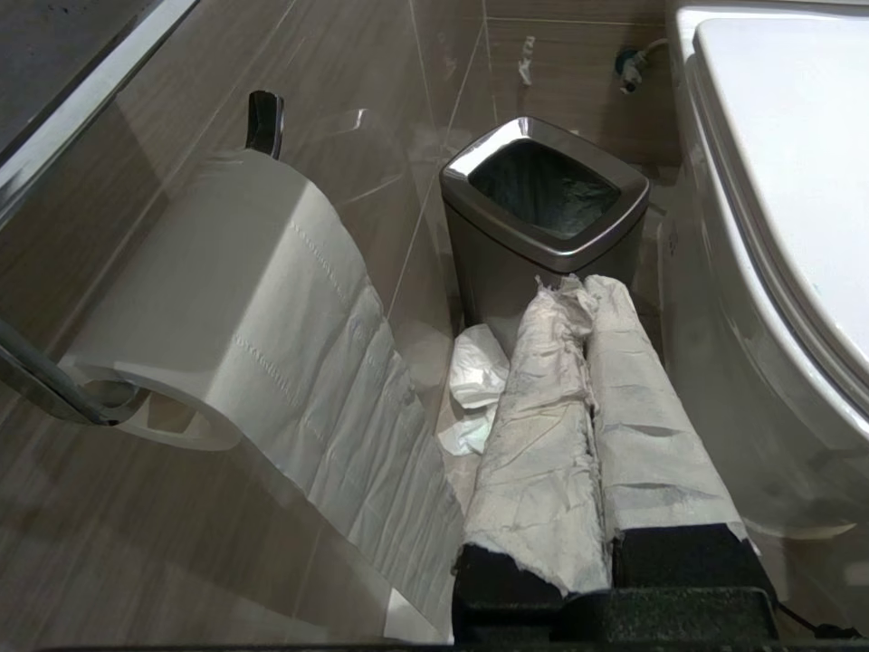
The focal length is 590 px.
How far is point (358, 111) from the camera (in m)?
0.490
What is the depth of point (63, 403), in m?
0.163
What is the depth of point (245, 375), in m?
0.202
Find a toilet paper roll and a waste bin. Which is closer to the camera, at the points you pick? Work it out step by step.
Toilet paper roll: at (239, 324), depth ≈ 20.1 cm
Waste bin: at (544, 200), depth ≈ 79.5 cm
Compare the depths: 20.1 < 79.5
Closer to the camera: toilet paper roll
